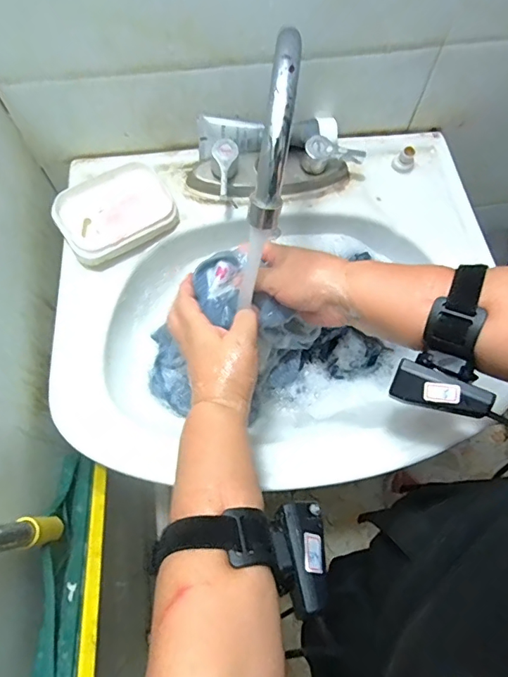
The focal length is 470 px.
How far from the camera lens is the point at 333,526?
3.574ft

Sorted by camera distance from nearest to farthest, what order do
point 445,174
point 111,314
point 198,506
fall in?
point 198,506
point 111,314
point 445,174

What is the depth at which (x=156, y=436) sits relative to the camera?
47.6cm

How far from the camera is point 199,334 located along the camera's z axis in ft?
1.245

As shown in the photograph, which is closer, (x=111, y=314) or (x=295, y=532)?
(x=295, y=532)

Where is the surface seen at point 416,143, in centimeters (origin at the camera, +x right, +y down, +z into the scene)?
(19.6, -23.4, 56.6)

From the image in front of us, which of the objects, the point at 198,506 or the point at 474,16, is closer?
the point at 198,506

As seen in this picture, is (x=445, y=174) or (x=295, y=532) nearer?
(x=295, y=532)

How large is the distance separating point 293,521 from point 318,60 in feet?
1.377

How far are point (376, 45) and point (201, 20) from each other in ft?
0.556

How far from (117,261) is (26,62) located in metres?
0.193

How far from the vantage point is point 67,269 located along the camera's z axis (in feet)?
1.608

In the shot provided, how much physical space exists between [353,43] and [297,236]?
205 millimetres

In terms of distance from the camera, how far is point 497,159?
2.257 feet

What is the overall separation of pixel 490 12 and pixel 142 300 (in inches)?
17.56

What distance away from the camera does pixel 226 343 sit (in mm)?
363

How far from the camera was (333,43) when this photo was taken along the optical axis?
17.40 inches

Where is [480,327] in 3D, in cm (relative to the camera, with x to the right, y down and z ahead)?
(15.3, -0.7, 31.8)

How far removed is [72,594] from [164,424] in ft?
0.553

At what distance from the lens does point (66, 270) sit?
0.490 m

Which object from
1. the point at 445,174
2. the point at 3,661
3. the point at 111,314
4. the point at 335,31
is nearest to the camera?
the point at 3,661

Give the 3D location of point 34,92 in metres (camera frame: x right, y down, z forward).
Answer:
(-0.209, -0.235, 0.449)

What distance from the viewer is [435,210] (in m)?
0.550
